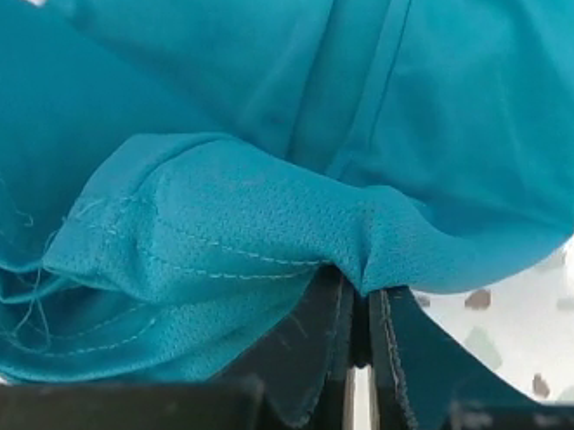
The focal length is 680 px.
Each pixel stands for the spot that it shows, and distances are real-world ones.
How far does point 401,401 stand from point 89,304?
0.331ft

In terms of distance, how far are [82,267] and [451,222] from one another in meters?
0.14

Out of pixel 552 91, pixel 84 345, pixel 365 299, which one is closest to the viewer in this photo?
pixel 365 299

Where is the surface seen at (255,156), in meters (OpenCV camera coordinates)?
(-0.006, -0.012, 0.143)

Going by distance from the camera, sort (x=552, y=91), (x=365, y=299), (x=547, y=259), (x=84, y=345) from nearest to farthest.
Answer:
(x=365, y=299) < (x=84, y=345) < (x=552, y=91) < (x=547, y=259)

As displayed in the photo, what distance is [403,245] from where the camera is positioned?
128 mm

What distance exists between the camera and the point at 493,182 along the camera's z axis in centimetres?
24.5

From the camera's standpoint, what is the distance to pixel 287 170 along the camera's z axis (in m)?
0.14

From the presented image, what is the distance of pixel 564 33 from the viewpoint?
227mm

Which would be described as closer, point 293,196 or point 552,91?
point 293,196

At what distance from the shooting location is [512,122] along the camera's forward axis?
239 mm

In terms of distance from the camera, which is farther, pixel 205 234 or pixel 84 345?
pixel 84 345

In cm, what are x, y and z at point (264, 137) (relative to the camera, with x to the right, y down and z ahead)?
(-0.8, -3.0, 26.3)

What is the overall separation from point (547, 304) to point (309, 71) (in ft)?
0.42

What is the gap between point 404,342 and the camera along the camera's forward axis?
93 millimetres

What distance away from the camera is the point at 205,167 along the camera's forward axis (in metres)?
0.14

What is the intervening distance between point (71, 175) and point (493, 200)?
14.9 centimetres

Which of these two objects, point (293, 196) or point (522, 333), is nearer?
point (293, 196)

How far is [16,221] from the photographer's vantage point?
6.23 inches

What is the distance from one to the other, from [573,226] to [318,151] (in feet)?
0.33

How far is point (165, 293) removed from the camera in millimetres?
141

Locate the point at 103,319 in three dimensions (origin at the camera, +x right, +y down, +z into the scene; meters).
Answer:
(-0.040, 0.023, 0.155)

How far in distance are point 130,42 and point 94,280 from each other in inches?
6.03
